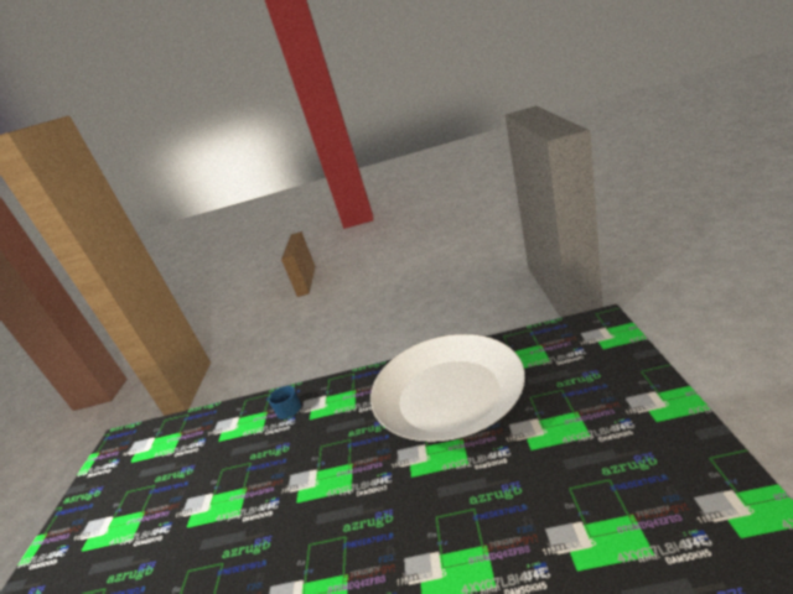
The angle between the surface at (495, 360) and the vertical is 58°.
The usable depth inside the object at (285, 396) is 3.0 centimetres.
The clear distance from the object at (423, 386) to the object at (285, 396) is 16.4 centimetres.
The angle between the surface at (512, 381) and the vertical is 57°.
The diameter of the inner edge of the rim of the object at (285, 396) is 4.9 centimetres.
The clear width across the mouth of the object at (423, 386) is 27.1 centimetres.
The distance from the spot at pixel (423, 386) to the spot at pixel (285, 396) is 28.6 centimetres.
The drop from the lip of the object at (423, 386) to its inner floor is 3.0 centimetres.
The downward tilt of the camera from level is 28°.
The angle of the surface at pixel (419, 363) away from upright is 59°.
